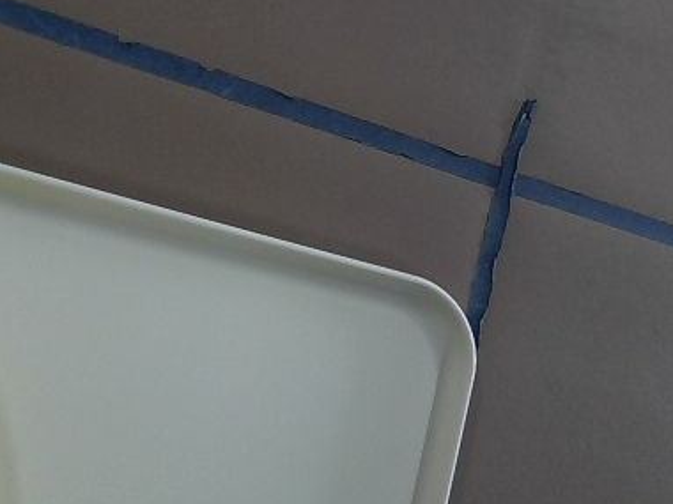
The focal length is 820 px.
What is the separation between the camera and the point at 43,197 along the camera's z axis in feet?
0.996

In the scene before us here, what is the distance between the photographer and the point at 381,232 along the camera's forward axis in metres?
0.342

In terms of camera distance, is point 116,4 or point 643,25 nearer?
point 116,4

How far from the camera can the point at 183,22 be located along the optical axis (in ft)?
1.066

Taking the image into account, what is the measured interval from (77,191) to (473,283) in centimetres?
16.3

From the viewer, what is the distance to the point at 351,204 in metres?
0.339

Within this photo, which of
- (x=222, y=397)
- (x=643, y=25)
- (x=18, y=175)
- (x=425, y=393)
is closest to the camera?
(x=18, y=175)

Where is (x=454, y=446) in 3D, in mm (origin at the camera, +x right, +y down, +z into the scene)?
(49, 80, 336)

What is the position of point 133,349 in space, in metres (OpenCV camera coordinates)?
(-0.075, 0.036, 0.311)

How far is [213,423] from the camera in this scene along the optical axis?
31.7cm

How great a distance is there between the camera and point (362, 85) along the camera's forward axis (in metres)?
0.343

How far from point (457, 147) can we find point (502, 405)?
113mm

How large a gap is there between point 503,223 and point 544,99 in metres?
0.060

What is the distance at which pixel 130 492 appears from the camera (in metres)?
0.308

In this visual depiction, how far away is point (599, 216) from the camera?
0.370 metres

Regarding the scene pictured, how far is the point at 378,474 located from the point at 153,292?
115mm

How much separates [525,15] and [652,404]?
18.8cm

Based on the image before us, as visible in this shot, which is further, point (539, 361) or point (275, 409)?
point (539, 361)

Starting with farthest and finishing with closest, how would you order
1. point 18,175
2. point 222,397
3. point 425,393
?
point 425,393 > point 222,397 > point 18,175

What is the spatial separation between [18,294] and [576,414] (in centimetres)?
23.5

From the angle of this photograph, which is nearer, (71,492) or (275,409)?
(71,492)

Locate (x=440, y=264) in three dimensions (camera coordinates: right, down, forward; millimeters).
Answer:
(44, 5, 348)

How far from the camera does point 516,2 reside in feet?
1.197
